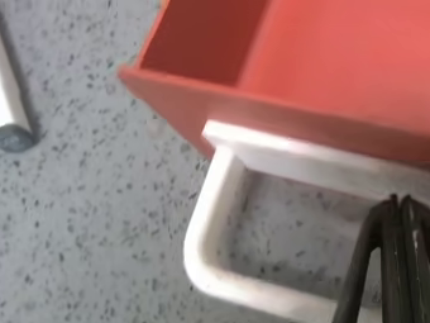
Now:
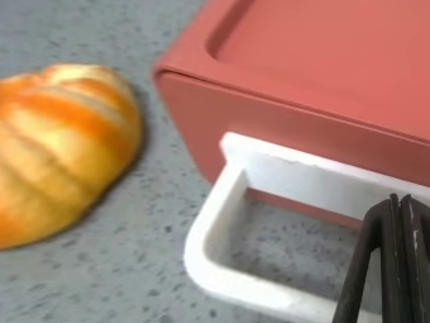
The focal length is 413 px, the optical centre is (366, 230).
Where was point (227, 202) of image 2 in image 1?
moved
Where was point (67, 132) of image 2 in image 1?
out of view
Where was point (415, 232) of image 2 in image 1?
on the gripper
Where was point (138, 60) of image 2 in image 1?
out of view
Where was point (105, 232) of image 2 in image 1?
out of view
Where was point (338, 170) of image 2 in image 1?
moved
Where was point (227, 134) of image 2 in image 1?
moved
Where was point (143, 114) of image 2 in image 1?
out of view
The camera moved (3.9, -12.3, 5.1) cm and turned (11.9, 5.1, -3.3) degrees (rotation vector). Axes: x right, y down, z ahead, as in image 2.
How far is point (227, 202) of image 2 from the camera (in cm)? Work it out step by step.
In image 1: it moved, so can't triangulate
Estimated depth: about 15.3 cm
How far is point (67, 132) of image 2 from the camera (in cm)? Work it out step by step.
In image 1: out of view, so can't triangulate
Estimated depth: about 17.0 cm
